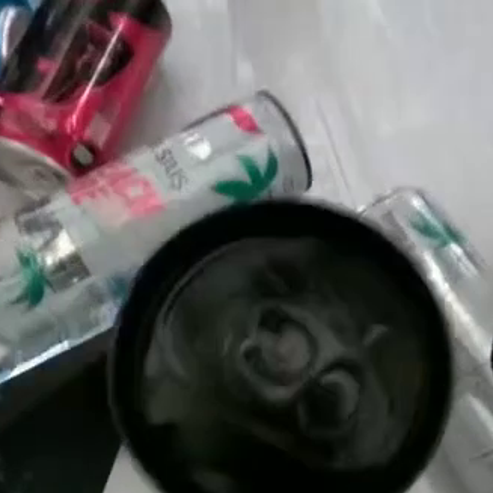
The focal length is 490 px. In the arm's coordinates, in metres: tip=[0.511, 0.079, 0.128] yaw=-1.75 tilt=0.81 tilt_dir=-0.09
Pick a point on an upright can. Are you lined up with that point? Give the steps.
Upright can: pixel (279, 355)
Spot straight below the gripper: (320, 355)
Offset right in the image ≈ -0.007 m
Offset up in the image ≈ -0.005 m
Image right, in the arm's axes = (cos(yaw), sin(yaw)) = (cos(-1.75), sin(-1.75)) = (-0.178, -0.984)
Image up, in the arm's axes = (-sin(yaw), cos(yaw)) = (0.984, -0.178)
Move = offset right × image right + offset up × image up = -0.007 × (-0.178, -0.984) + (-0.005) × (0.984, -0.178) = (-0.004, 0.008) m
Goal = tip + move = (0.511, 0.079) + (-0.004, 0.008) = (0.507, 0.087) m
Length of the move = √((-0.004)² + 0.008²) = 0.009 m
Lined up (within 0.02 m)? 0.009 < 0.02, so yes
